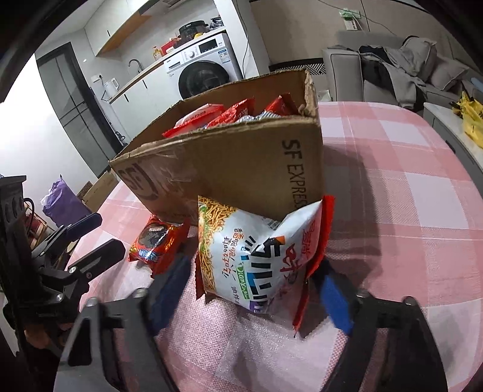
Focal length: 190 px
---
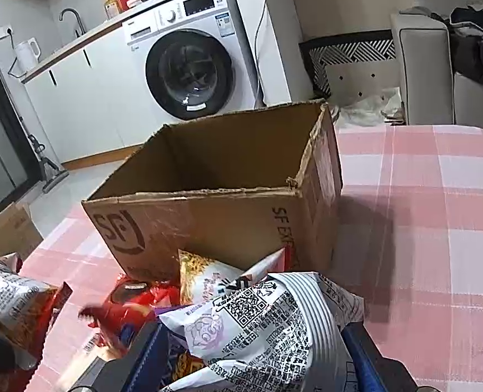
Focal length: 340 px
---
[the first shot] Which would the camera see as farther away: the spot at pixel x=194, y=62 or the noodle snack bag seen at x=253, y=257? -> spot at pixel x=194, y=62
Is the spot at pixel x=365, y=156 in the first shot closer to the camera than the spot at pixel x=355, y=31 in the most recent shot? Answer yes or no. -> Yes
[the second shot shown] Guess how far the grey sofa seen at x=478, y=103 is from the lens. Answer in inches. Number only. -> 47.1
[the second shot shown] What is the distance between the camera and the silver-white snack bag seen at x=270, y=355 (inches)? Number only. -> 3.6
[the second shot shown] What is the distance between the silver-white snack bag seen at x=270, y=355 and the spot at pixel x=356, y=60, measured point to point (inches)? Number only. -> 114.0
